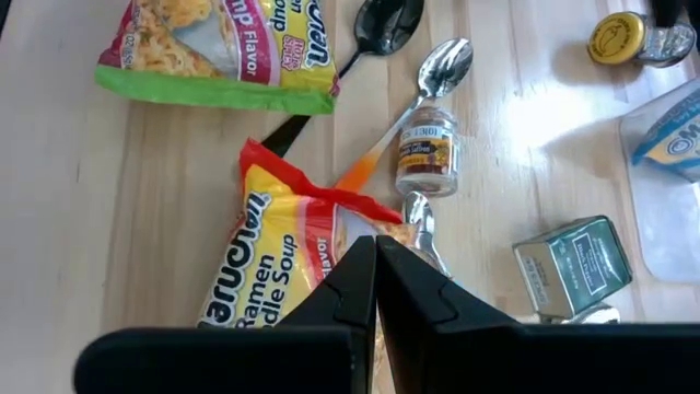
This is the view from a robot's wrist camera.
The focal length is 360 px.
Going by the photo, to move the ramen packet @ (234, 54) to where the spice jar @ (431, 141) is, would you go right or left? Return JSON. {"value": "right"}
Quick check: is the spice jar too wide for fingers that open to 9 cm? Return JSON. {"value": false}
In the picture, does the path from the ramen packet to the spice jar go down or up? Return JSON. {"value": "down"}
